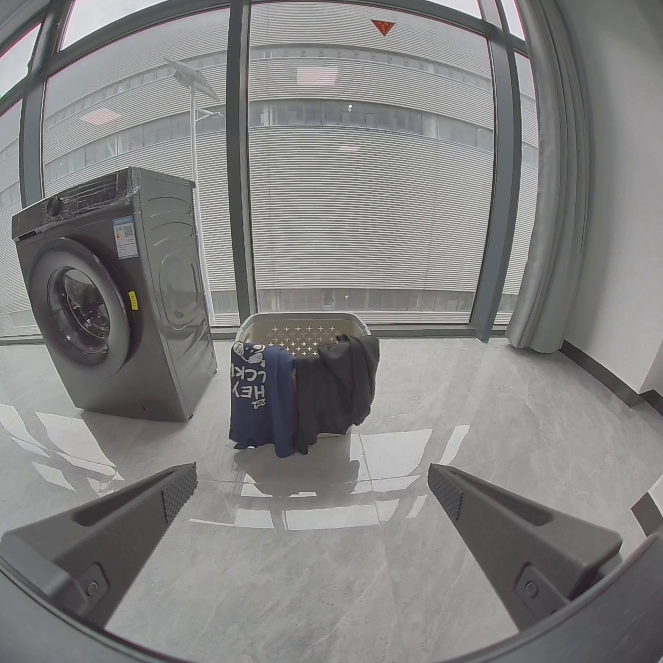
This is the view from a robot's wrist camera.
The blue garment is roughly 17.9 cm across.
distance from the basket near (297, 332) to the blue garment near (262, 370) is roughly 28.8 cm
